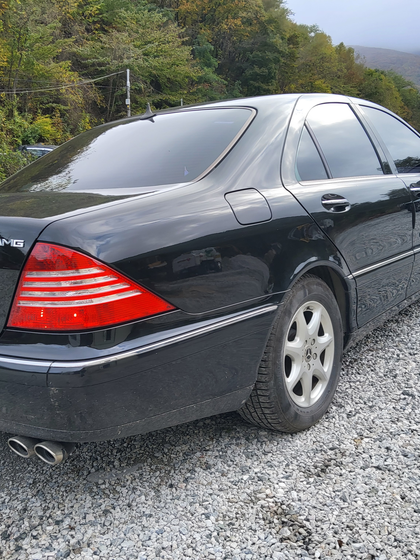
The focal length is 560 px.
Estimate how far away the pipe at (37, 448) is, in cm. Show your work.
Opposite edges: (7, 443), (71, 451)
Physical size: about 19.8 cm
Apparent size = sqrt((71 - 7)^2 + (451 - 443)^2) = 64 px
Depth = focal length * physical size / apparent size = 560 * 19.8 / 64 = 173.2 cm
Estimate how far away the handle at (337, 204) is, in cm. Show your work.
Opposite edges: (321, 200), (350, 206)
Physical size: about 12.5 cm
Apparent size = sqrt((350 - 321)^2 + (206 - 200)^2) = 30 px
Depth = focal length * physical size / apparent size = 560 * 12.5 / 30 = 233.3 cm
